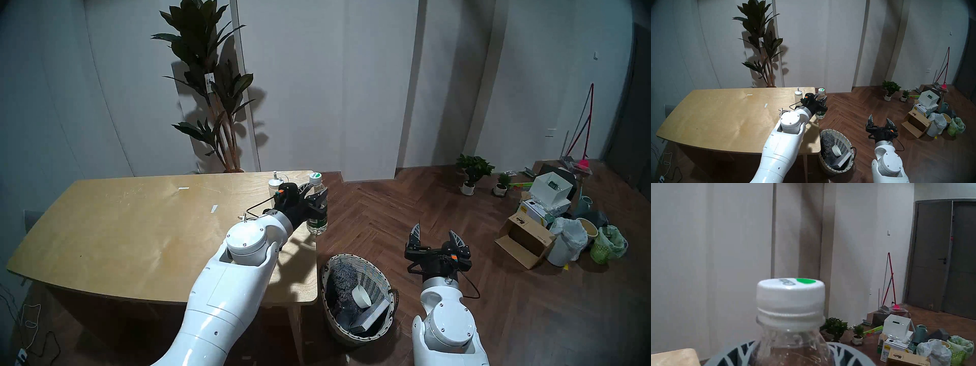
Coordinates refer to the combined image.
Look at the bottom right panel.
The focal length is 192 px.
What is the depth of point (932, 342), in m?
1.451
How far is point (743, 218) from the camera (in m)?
1.480
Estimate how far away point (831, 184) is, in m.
2.080
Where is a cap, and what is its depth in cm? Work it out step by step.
Position in the image: (790, 294)
Endpoints: (756, 304), (824, 305)
Apparent span = √((824 - 756)² + (305 - 304)²) = 68 px
Real span ≈ 3.3 cm
Depth = focal length · real span / apparent span = 192 · 3.3 / 68 = 9.3 cm
